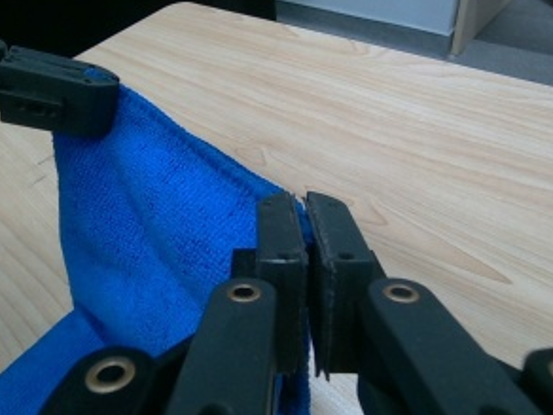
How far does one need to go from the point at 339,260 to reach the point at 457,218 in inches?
7.94

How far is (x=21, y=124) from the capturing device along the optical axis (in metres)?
0.15

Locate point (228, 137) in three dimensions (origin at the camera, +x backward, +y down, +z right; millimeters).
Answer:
(-332, -57, -39)

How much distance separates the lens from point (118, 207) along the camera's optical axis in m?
0.17

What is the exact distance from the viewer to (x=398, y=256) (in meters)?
0.24

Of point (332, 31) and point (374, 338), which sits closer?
point (374, 338)

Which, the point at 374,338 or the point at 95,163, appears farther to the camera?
the point at 95,163

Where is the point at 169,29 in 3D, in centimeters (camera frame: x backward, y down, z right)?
(-48.7, -21.5, -12.9)

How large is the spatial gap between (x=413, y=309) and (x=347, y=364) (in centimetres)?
2.0

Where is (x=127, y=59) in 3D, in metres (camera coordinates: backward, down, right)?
(-0.447, -0.164, -0.165)

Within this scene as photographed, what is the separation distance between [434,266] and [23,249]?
0.877 feet

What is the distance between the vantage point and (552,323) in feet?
0.67

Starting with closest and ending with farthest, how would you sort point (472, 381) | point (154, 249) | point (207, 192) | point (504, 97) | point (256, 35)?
point (472, 381) < point (207, 192) < point (154, 249) < point (504, 97) < point (256, 35)

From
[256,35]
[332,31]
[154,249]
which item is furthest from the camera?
[332,31]

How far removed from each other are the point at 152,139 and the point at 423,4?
1451mm

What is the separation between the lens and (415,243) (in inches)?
9.59

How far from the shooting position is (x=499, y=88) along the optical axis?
12.98 inches

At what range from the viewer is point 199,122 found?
35.2 centimetres

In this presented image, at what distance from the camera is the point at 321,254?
8.0 cm

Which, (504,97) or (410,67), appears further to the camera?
(410,67)

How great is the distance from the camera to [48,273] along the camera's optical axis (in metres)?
0.26

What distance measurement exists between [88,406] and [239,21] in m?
0.49

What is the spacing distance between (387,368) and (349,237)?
2.7 cm
